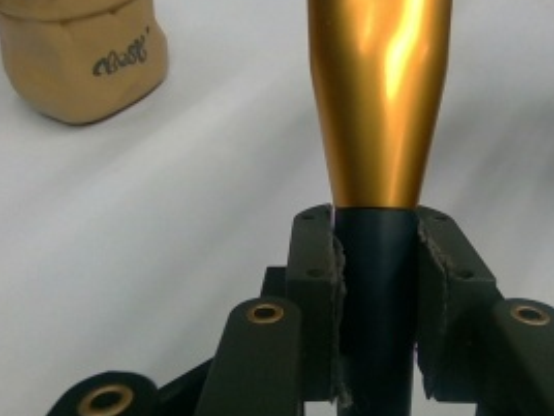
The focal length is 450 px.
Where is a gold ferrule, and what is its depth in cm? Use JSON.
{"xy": [381, 7], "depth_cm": 7.5}
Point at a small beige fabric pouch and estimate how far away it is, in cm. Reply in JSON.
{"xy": [83, 40], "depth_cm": 21.3}
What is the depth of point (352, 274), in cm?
8.0
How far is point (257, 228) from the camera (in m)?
0.22
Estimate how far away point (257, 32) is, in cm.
31.4
